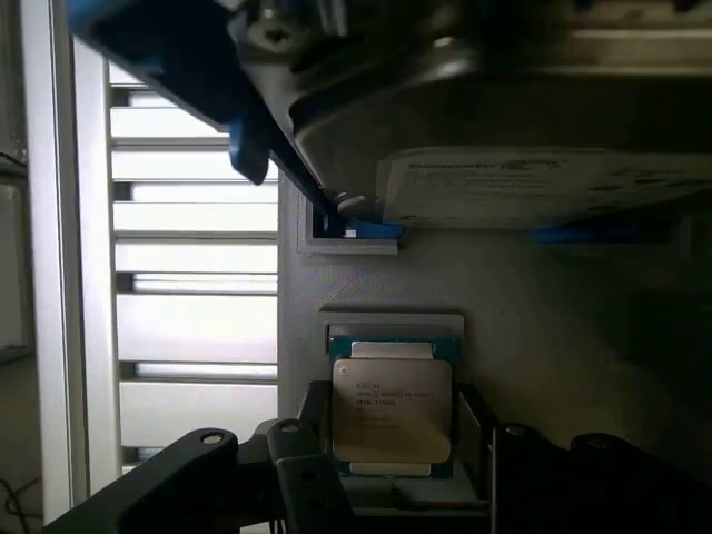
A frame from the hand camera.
Q: Work out how far the cpu near (391, 412) is from the camera's viewpoint. [centimeters] Digits only.
A: 14
Q: I'm trying to figure out if the surface at (368, 359) or the surface at (89, 286) is closer to the camera. Which?
A: surface at (368, 359)
Q: Given 6 cm, is the surface at (177, 458) nearer the camera than that? (Y/N)
A: N
Q: How far away does the surface at (270, 150) sit from the point where this was shot in centimeters? Digits only.
A: 6
Q: I'm trying to tell which is farther from the camera, the surface at (175, 464) or the surface at (179, 367).
A: surface at (179, 367)
Q: How far does the surface at (112, 144) lie from the point of view of this shot in centimeters? Digits only.
A: 19
Q: Taking depth into account, what's the distance between the cpu near (391, 412) and the surface at (175, 464) in centimeters? Digits only.
A: 7
